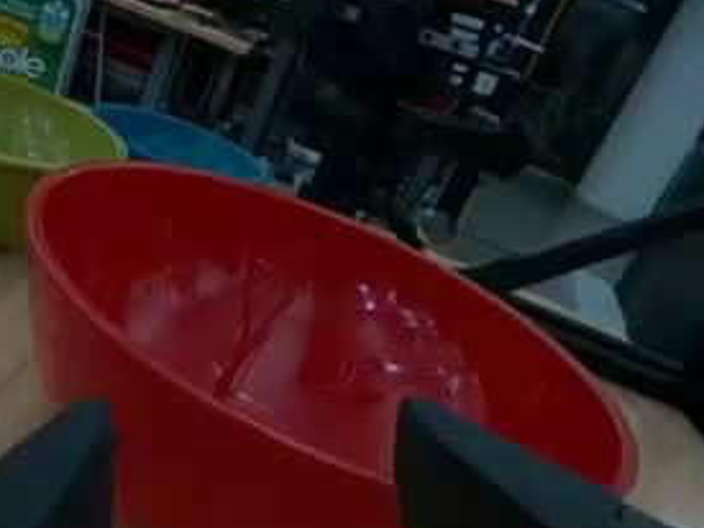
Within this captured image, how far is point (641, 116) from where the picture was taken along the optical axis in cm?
500.4

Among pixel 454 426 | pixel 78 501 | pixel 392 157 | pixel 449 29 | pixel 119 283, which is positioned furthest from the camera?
pixel 392 157

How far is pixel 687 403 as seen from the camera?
0.789m

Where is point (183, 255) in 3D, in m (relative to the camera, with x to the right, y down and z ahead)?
(-0.090, -0.005, 0.429)

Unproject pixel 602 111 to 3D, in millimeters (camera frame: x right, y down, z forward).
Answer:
(1369, -850, 5029)

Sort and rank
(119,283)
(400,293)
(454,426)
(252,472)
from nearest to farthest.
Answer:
(454,426) → (252,472) → (119,283) → (400,293)

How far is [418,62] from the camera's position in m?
0.591

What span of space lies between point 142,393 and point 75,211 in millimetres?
143

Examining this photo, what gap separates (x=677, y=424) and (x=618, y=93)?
4.546 meters

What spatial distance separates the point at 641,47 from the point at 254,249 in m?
4.941

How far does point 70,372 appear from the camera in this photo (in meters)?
0.263

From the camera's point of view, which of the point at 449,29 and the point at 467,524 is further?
the point at 449,29

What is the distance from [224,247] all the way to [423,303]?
108mm

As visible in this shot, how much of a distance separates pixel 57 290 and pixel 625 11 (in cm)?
510.2

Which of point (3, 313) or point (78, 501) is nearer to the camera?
point (78, 501)

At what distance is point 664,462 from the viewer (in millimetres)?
660

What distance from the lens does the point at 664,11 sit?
16.175ft

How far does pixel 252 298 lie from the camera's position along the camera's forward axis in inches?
17.38

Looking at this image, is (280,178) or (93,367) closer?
(93,367)

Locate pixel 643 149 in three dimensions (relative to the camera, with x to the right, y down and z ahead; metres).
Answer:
(1.582, -0.627, 5.010)

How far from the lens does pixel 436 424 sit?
0.100 m

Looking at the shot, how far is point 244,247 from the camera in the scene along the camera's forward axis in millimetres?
445

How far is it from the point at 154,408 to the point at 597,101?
506.5 centimetres
